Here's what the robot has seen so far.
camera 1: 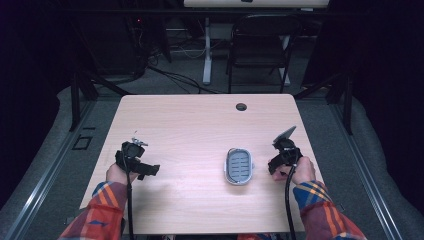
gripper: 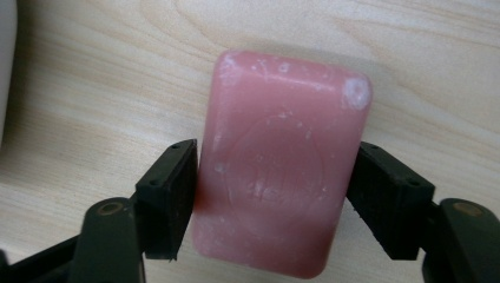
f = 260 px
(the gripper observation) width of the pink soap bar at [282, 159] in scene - 44 mm
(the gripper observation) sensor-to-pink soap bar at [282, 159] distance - 73 mm
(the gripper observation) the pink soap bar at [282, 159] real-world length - 64 mm
